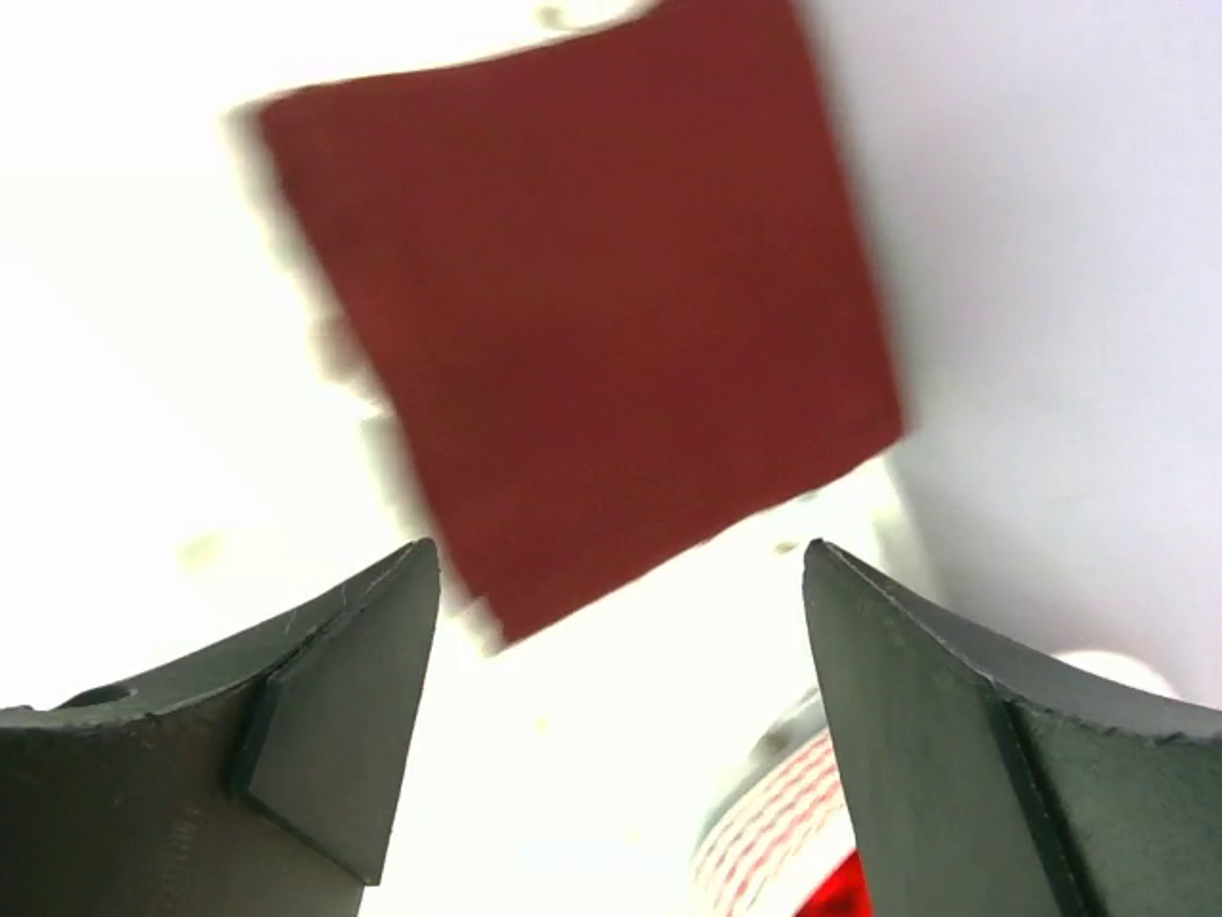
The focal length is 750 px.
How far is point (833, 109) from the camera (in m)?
0.347
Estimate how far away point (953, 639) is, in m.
0.094
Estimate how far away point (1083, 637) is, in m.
0.362
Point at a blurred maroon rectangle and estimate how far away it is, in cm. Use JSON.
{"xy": [594, 308], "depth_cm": 30.5}
